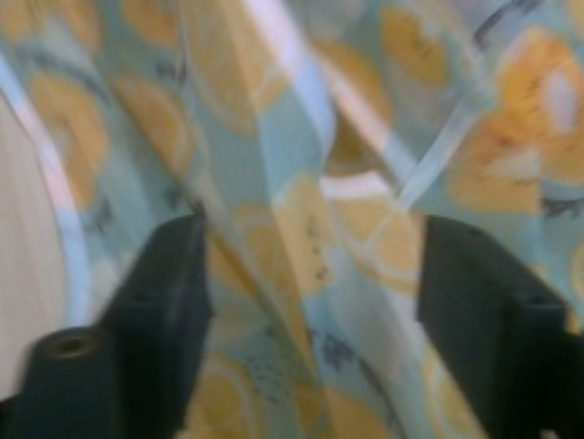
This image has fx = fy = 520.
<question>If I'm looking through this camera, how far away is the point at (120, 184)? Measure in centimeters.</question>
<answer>17.4 centimeters</answer>
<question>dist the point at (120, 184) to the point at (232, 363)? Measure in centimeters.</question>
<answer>7.1 centimeters</answer>
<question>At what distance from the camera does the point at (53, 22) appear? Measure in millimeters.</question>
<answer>184 millimeters</answer>
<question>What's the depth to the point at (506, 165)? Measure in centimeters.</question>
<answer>17.8 centimeters</answer>
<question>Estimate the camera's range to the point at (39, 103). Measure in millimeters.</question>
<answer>178 millimeters</answer>
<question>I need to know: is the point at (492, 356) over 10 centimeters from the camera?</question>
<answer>Nope</answer>
